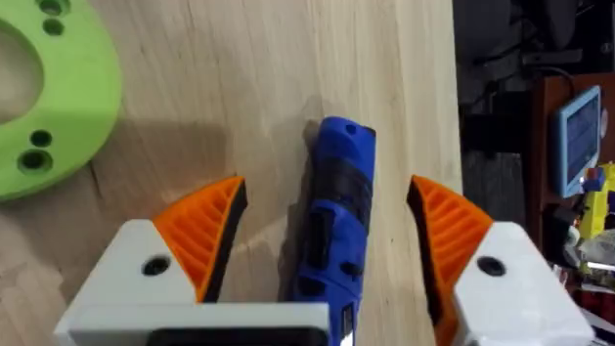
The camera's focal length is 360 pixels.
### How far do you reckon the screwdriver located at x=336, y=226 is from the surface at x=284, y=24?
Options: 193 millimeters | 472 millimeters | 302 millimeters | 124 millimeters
124 millimeters

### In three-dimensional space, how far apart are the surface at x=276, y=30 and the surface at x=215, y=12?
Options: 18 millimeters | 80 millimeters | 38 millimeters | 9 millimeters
38 millimeters

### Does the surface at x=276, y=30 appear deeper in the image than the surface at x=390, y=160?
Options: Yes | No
No

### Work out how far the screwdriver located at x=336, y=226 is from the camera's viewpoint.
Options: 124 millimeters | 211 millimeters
211 millimeters

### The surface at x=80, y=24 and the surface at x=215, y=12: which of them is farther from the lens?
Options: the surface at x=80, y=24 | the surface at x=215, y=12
the surface at x=215, y=12

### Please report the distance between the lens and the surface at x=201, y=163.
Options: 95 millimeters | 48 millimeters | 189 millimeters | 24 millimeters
189 millimeters

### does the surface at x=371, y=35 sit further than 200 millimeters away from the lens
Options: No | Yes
Yes

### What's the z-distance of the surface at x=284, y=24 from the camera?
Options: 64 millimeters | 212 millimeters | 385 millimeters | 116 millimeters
212 millimeters

